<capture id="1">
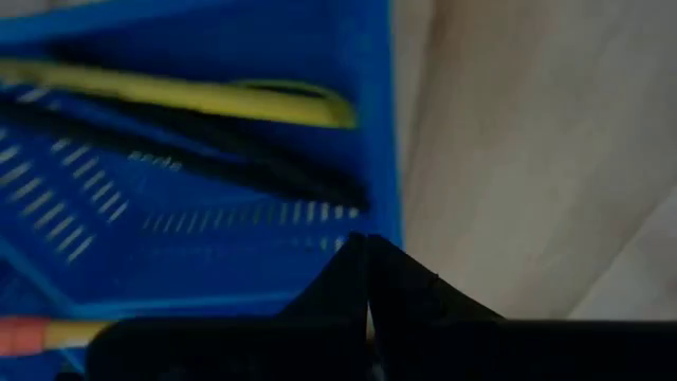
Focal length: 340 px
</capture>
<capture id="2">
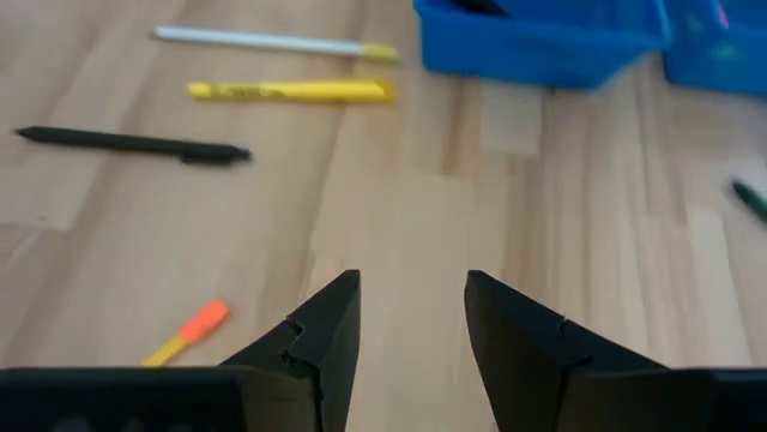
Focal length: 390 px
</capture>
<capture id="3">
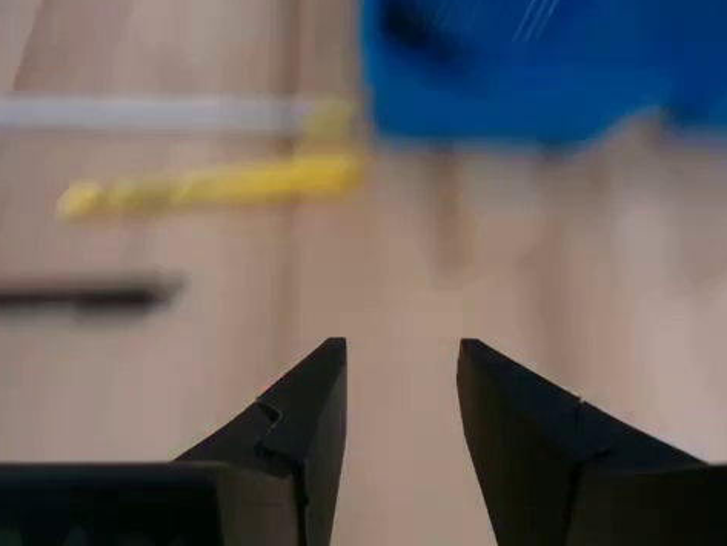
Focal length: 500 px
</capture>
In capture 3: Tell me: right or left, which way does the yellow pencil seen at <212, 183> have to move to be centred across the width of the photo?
right
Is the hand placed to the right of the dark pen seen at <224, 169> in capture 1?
yes
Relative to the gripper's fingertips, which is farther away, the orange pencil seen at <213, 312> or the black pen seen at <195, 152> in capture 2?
black pen
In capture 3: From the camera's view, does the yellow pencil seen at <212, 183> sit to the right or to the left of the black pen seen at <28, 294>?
right
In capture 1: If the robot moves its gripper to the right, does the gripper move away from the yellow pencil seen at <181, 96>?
yes
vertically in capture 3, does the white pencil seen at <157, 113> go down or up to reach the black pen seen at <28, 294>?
down
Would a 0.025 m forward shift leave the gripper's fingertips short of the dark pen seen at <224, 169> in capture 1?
yes
